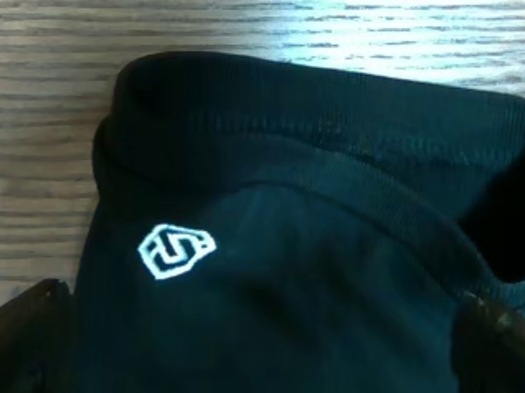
If a curtain were drawn across the photo starting from the right edge, would the white logo be hidden before the centre is? -> no
Would nudging the camera rightward bring the white logo closer to the middle of the view? -> no
